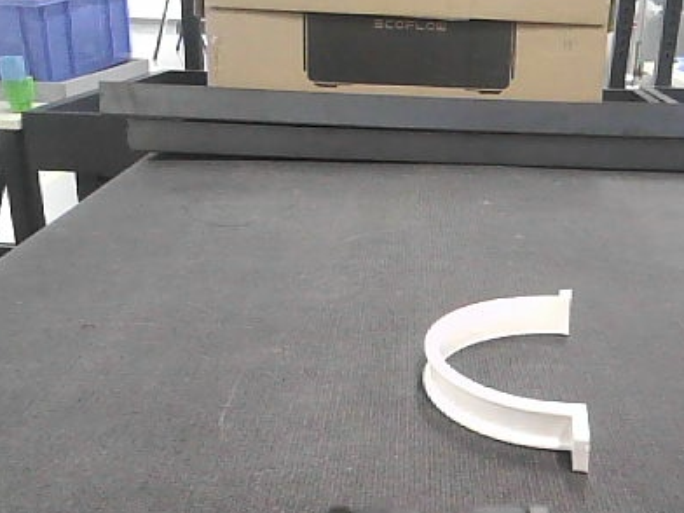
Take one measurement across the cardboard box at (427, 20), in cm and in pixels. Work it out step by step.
Physical size ≈ 47.2 cm
Opposite edges: (206, 20), (609, 20)
Size in pixels = 609 - 206 = 403 px
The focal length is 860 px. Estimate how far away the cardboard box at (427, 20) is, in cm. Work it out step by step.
Distance from the camera = focal length * physical size / size in pixels = 860 * 47.2 / 403 = 100.7 cm
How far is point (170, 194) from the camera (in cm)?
89.7
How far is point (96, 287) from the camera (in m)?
0.648
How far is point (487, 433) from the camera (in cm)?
46.0
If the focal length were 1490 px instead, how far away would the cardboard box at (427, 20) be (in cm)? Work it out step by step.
Distance from the camera = focal length * physical size / size in pixels = 1490 * 47.2 / 403 = 174.5 cm
